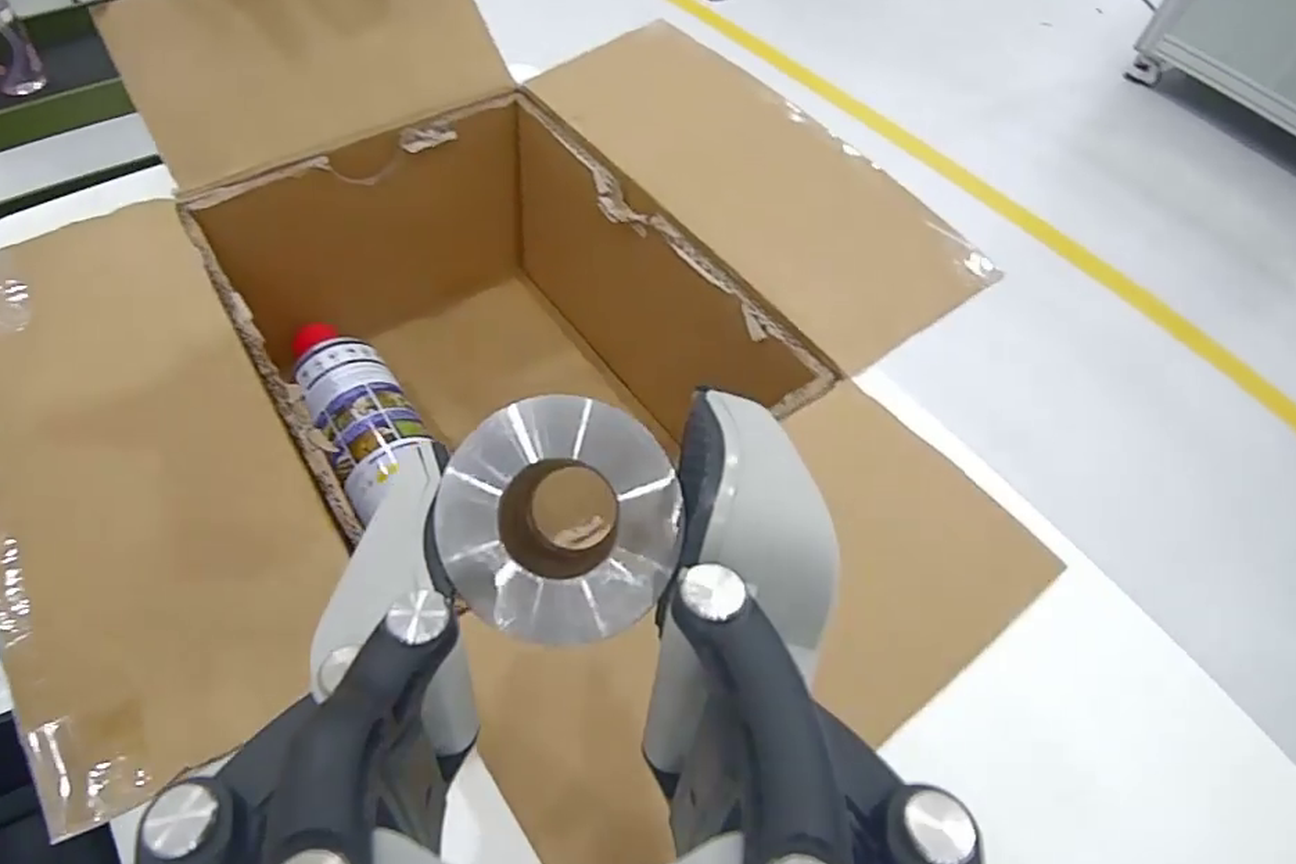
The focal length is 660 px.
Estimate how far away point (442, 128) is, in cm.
42.6
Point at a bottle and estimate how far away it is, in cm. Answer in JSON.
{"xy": [3, 45], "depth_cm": 94.1}
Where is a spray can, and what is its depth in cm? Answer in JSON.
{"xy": [366, 420], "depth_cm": 39.9}
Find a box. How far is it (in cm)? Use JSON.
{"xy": [631, 228], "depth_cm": 40.0}
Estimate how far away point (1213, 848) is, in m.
0.340
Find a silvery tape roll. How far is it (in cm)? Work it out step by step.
Position in the image: (514, 567)
Edges: (439, 490), (679, 550)
Apparent size = √((679 - 439)² + (550 - 490)²) = 247 px
Actual size ≈ 4.2 cm
Distance from the camera = focal length · actual size / apparent size = 660 · 4.2 / 247 = 11.2 cm
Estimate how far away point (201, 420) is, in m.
0.280
